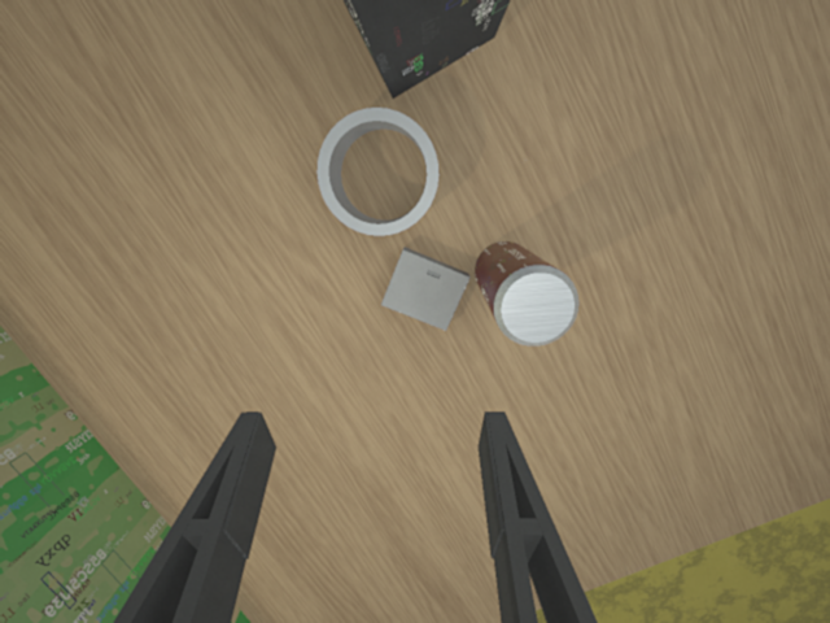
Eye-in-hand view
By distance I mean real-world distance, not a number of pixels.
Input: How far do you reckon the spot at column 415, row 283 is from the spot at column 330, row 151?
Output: approx. 5 inches
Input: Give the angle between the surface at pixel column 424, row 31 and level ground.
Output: approx. 90 deg
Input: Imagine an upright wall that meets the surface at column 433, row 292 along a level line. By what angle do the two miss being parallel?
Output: approx. 90 deg
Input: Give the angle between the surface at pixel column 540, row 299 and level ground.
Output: approx. 0 deg
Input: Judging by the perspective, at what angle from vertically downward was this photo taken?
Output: approx. 16 deg
